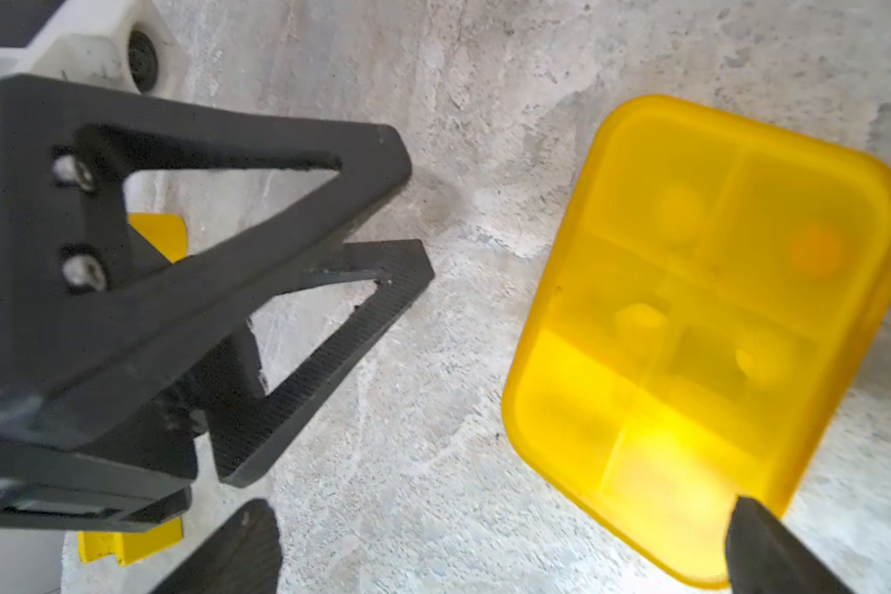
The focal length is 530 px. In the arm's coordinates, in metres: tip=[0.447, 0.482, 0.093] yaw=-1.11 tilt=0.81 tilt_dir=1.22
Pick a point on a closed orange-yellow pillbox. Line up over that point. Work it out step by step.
Closed orange-yellow pillbox: at (710, 332)
Where the gripper would land: (600, 454)
Gap right in the picture ~ 0.026 m
Gap up in the picture ~ 0.030 m
Picture right, in the arm's axes = (cos(yaw), sin(yaw)) = (cos(-1.11), sin(-1.11)) = (0.445, -0.896)
Picture up, in the arm's axes = (-sin(yaw), cos(yaw)) = (0.896, 0.445)
Move = gap right * picture right + gap up * picture up = 0.026 * (0.445, -0.896) + 0.030 * (0.896, 0.445) = (0.038, -0.010) m
Goal = tip + move = (0.447, 0.482) + (0.038, -0.010) = (0.485, 0.472) m
Length of the move = sqrt(0.038**2 + (-0.010)**2) = 0.039 m
Lined up before the move (within 0.02 m)? 0.039 >= 0.02, so no
